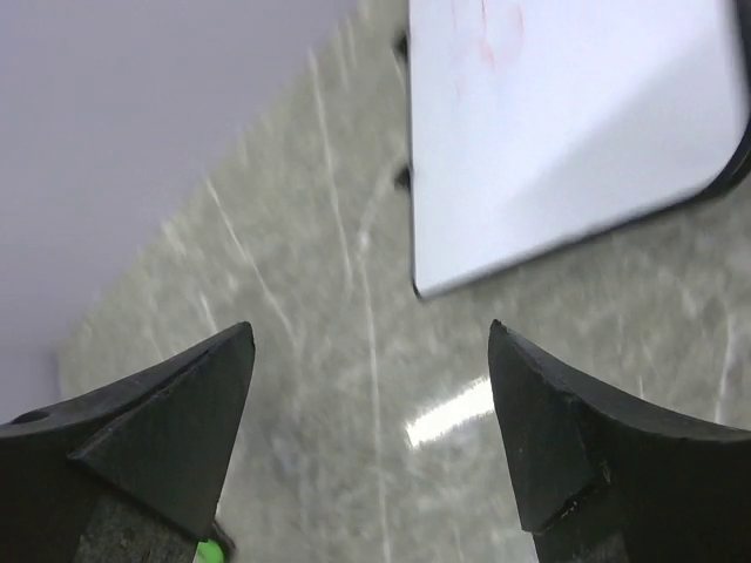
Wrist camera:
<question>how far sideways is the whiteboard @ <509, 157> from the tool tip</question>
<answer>right by 7.9cm</answer>
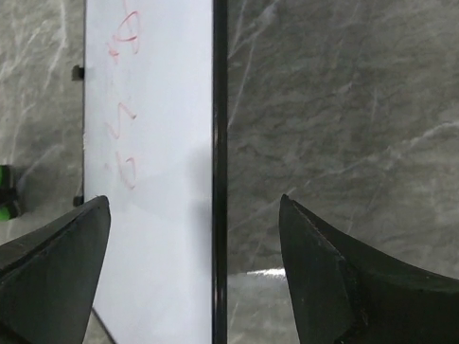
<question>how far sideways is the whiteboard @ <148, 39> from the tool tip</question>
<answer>left by 3.2cm</answer>
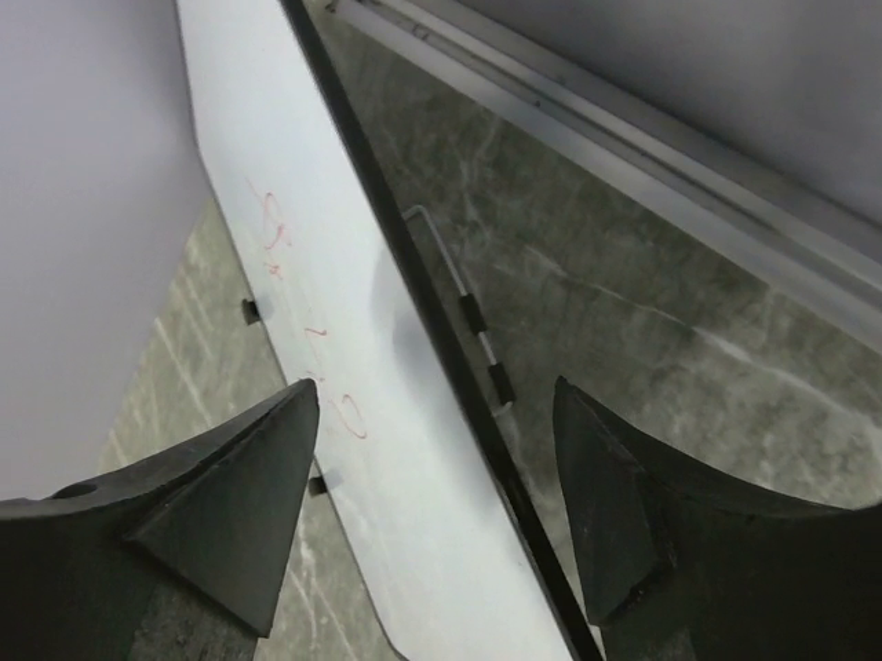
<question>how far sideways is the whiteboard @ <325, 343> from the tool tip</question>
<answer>left by 5.4cm</answer>
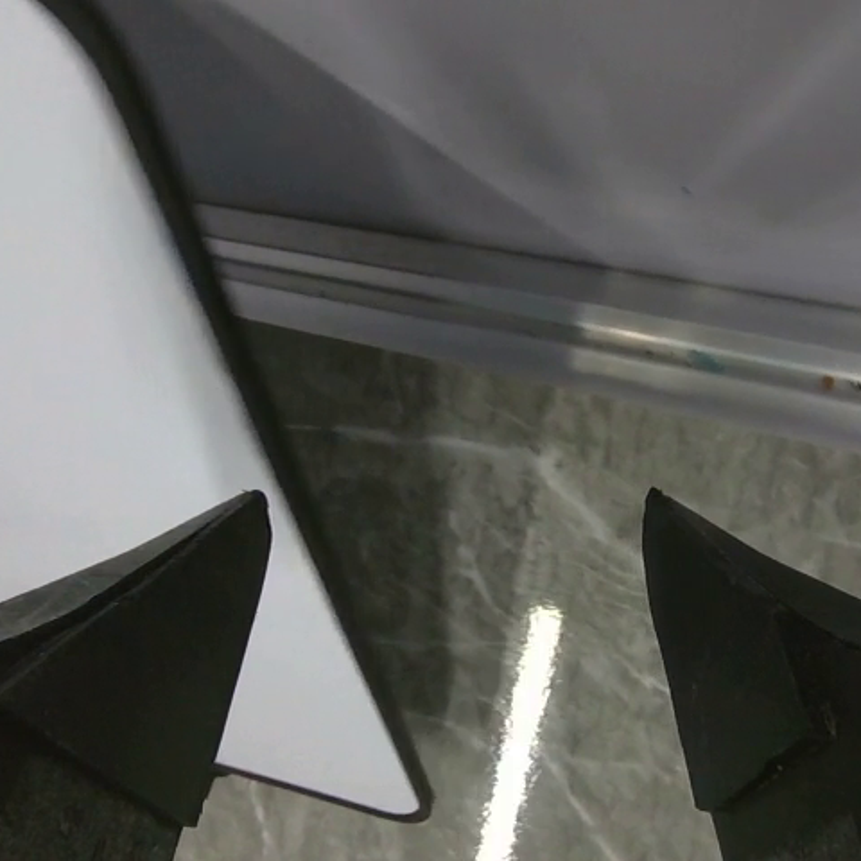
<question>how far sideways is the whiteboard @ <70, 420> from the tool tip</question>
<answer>left by 10.2cm</answer>
